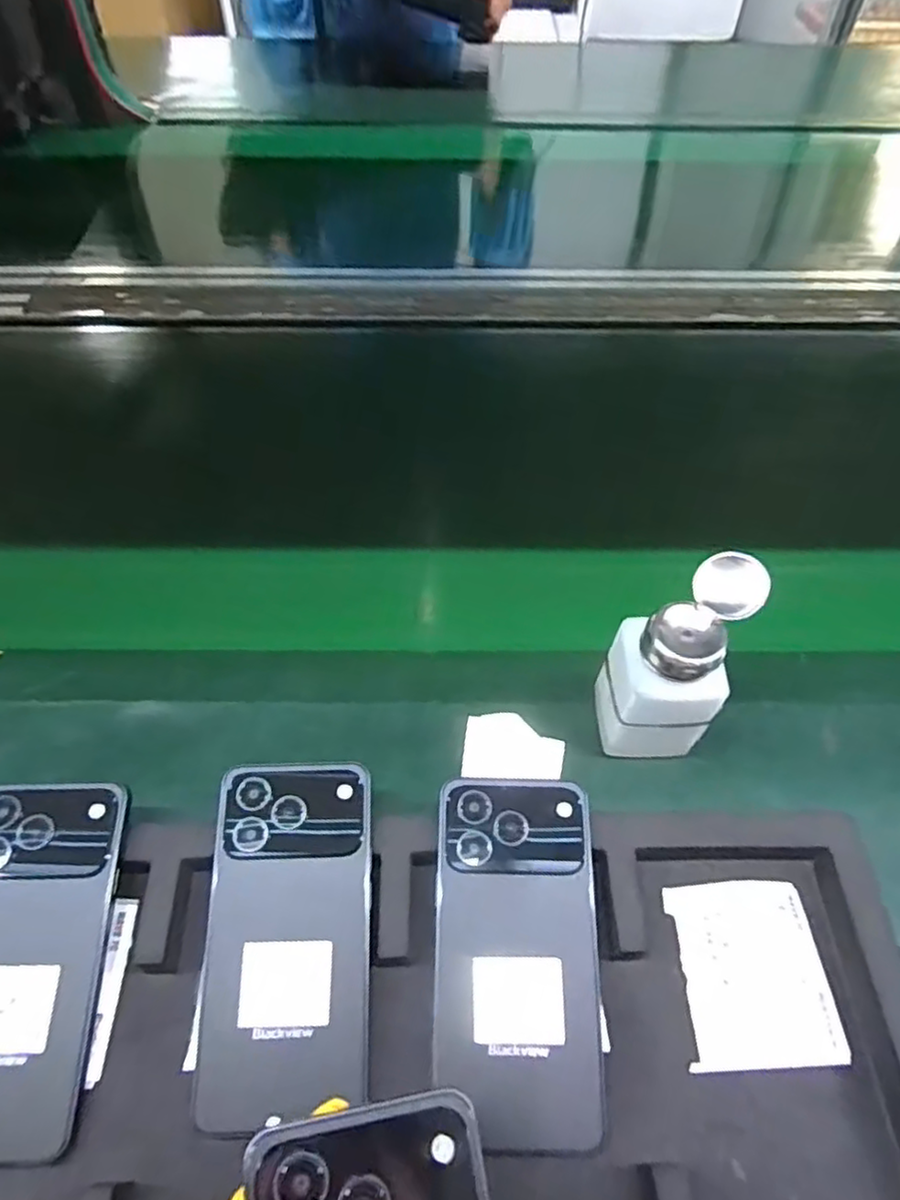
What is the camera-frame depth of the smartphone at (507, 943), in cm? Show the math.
Edge pixels: (519, 780), (517, 1153)
True size parallel to the image plane ≈ 17.6 cm
Size in pixels = √((519 - 517)² + (1153 - 780)²) = 373 px
Focal length ≈ 680 px
Depth = focal length × true size / size in pixels = 680 × 17.6 / 373 = 32.1 cm
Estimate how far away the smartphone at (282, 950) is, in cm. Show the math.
Edge pixels: (261, 765), (254, 1133)
True size parallel to the image plane ≈ 17.4 cm
Size in pixels = √((261 - 254)² + (1133 - 765)²) = 368 px
Depth = focal length × true size / size in pixels = 680 × 17.4 / 368 = 32.2 cm
